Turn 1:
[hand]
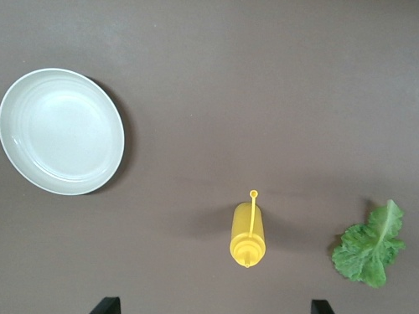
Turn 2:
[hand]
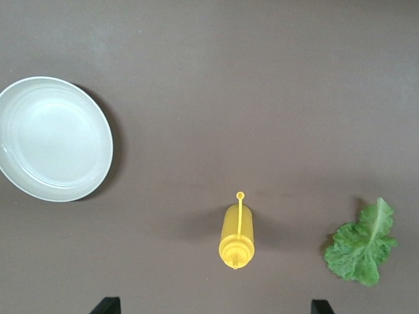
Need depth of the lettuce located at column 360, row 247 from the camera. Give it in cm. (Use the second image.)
55.9
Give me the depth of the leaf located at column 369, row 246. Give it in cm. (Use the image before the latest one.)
55.9
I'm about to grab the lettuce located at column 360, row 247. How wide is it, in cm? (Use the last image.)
10.5
